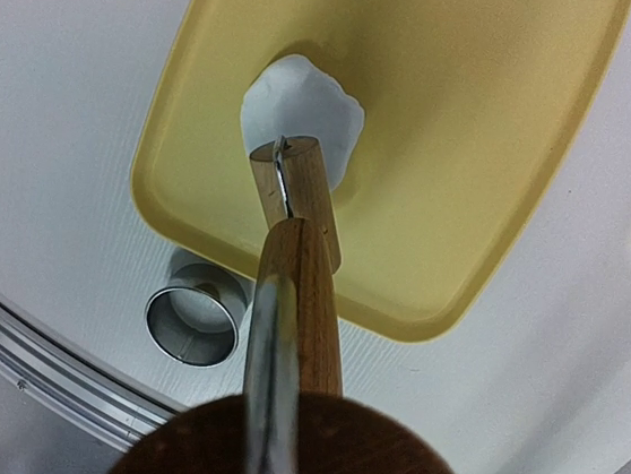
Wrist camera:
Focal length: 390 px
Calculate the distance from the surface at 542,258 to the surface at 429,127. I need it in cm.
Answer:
11.7cm
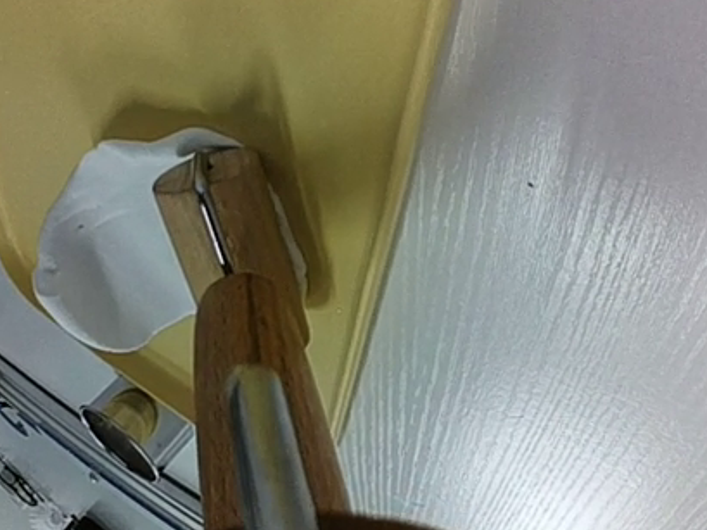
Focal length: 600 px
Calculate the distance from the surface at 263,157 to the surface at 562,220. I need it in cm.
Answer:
8.2cm
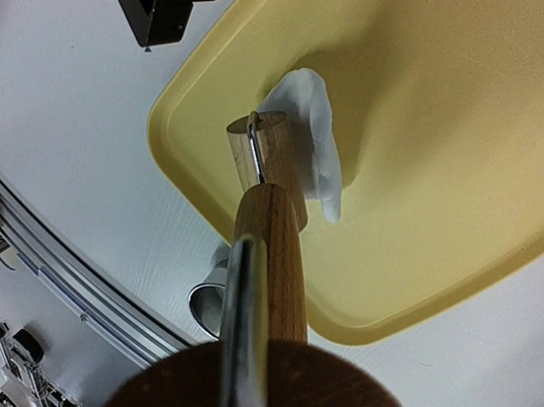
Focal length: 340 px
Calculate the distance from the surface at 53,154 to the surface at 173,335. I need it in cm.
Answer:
21.8cm
